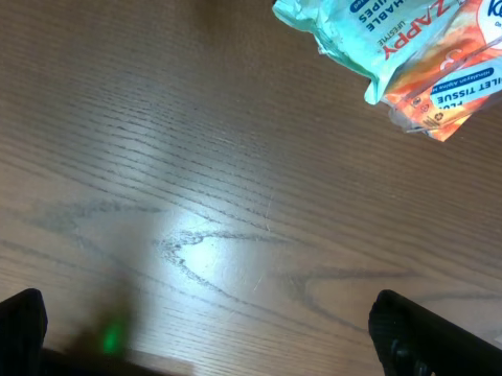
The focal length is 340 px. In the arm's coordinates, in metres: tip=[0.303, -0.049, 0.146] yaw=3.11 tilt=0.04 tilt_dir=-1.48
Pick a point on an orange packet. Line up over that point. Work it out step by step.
Orange packet: at (462, 71)
Going straight down, the gripper lands at: (208, 144)
Offset right in the image: about 0.139 m
Offset up in the image: about 0.054 m
Image right, in the arm's axes = (cos(yaw), sin(yaw)) = (cos(3.11), sin(3.11)) = (-1.000, 0.032)
Image up, in the arm's axes = (-sin(yaw), cos(yaw)) = (-0.032, -1.000)
Move = offset right * image right + offset up * image up = 0.139 * (-1.000, 0.032) + 0.054 * (-0.032, -1.000) = (-0.141, -0.050) m
Goal = tip + move = (0.303, -0.049) + (-0.141, -0.050) = (0.162, -0.099) m
Length of the move = sqrt((-0.141)^2 + (-0.050)^2) = 0.150 m
Lined up before the move (within 0.02 m)? 0.150 >= 0.02, so no
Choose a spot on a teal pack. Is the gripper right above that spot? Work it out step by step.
Teal pack: at (369, 31)
Going straight down, the gripper lands at: (208, 144)
Offset right in the image: about 0.082 m
Offset up in the image: about 0.074 m
Image right, in the arm's axes = (cos(yaw), sin(yaw)) = (cos(3.11), sin(3.11)) = (-1.000, 0.032)
Image up, in the arm's axes = (-sin(yaw), cos(yaw)) = (-0.032, -1.000)
Move = offset right * image right + offset up * image up = 0.082 * (-1.000, 0.032) + 0.074 * (-0.032, -1.000) = (-0.084, -0.071) m
Goal = tip + move = (0.303, -0.049) + (-0.084, -0.071) = (0.219, -0.120) m
Length of the move = sqrt((-0.084)^2 + (-0.071)^2) = 0.110 m
Lined up (within 0.02 m)? 0.110 >= 0.02, so no
